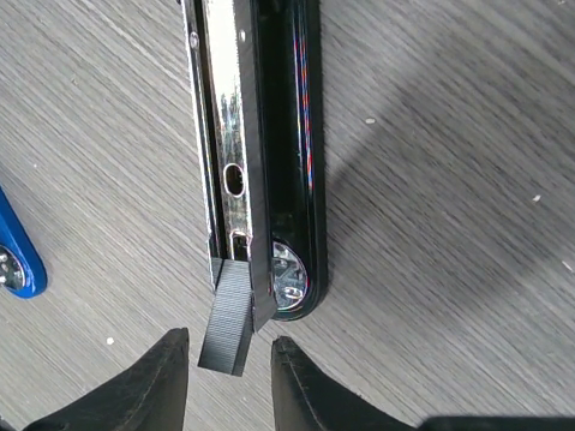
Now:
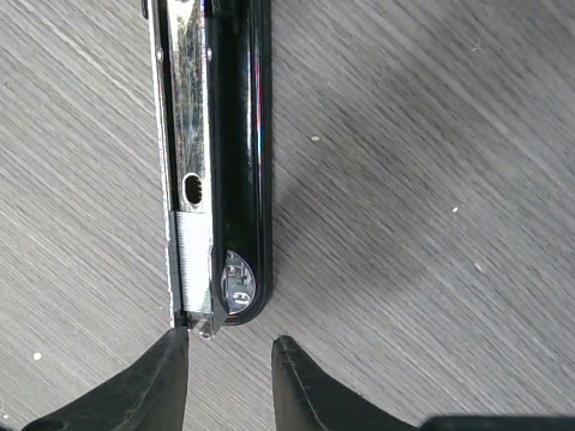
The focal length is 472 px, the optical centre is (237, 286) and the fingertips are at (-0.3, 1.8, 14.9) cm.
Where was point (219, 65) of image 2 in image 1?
[260, 47]
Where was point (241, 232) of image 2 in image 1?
[294, 223]
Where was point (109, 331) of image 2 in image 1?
[172, 321]
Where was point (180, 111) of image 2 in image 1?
[218, 99]
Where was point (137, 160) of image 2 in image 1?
[191, 150]
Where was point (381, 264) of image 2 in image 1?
[447, 260]
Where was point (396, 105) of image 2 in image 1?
[463, 77]
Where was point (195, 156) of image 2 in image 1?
[234, 145]
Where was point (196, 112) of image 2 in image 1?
[233, 99]
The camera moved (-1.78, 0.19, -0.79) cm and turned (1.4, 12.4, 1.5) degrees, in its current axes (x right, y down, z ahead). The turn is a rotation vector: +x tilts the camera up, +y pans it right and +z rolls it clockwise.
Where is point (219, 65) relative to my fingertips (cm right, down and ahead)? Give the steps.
Same point in image 1: (260, 47)
Lens distortion: small
Without the rotation = (260, 47) rotated by (-1.4, -12.4, -1.5) degrees = (151, 59)
Disparity in x = 151 - 219 = -68 px
Pixels from centre = 151 - 237 = -86 px
Depth = (focal length * move right - pixels from centre * move ahead) / disparity = (472 * (-1.78) - (-86) * (-0.79)) / (-68) = (-840.16 - 67.94) / (-68) = -908.1 / (-68) = 13.4 cm
Right of the camera = (x - centre x) * depth / focal length = (219 - 237) * 13.4 / 472 = -0.5 cm
Down from the camera = (y - centre y) * depth / focal length = (65 - 286) * 13.4 / 472 = -6.3 cm
Offset = (right, down, depth) - fingertips = (-0.5, -6.3, 13.4) - (-0.3, 1.8, 14.9) = (-0.2, -8.1, -1.5) cm
Is that point where the fingertips would close? no
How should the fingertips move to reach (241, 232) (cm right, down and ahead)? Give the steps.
Same point in image 1: (294, 223)
Lens distortion: small
Without the rotation = (294, 223) rotated by (-1.4, -12.4, -1.5) degrees = (190, 235)
Disparity in x = 190 - 241 = -51 px
Pixels from centre = 190 - 237 = -47 px
Depth = (focal length * move right - pixels from centre * move ahead) / disparity = (472 * (-1.78) - (-47) * (-0.79)) / (-51) = (-840.16 - 37.13) / (-51) = -877.29 / (-51) = 17.2 cm
Right of the camera = (x - centre x) * depth / focal length = (241 - 237) * 17.2 / 472 = 0.1 cm
Down from the camera = (y - centre y) * depth / focal length = (232 - 286) * 17.2 / 472 = -2.0 cm
Offset = (right, down, depth) - fingertips = (0.1, -2.0, 17.2) - (-0.3, 1.8, 14.9) = (0.4, -3.8, 2.3) cm
Is that point where the fingertips would close? no
